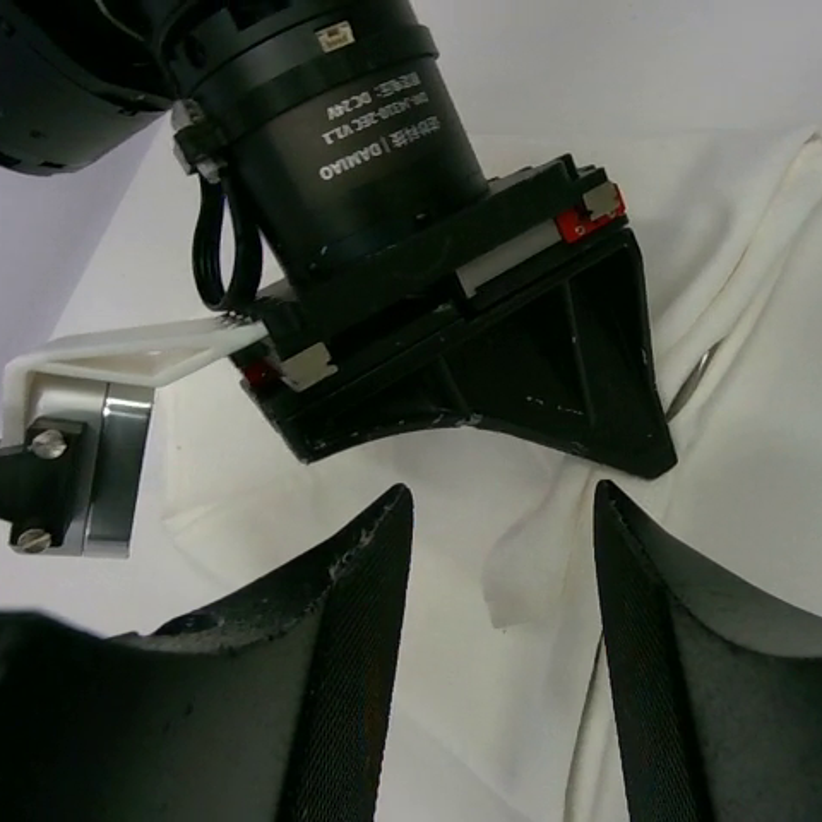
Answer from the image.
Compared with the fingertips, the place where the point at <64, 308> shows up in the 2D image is higher.
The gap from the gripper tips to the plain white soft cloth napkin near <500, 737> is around 12 centimetres.
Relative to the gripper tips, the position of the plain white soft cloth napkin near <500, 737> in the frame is lower.
